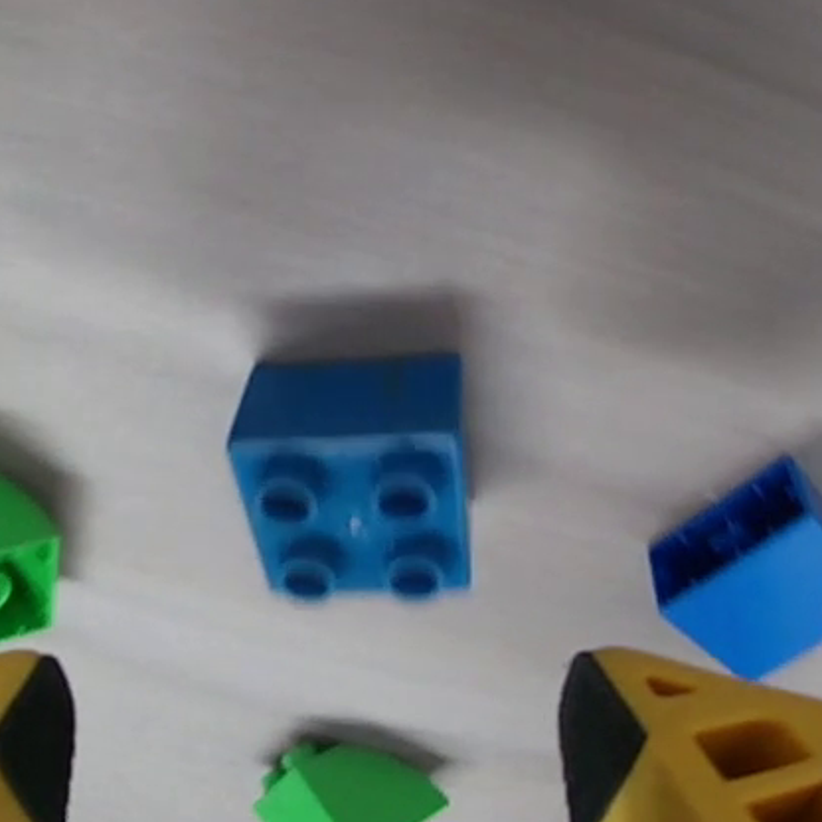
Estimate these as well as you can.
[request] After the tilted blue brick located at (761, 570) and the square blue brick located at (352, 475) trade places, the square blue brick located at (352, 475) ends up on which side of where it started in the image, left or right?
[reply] right
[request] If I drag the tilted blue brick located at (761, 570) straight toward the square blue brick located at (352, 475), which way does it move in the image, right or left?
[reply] left
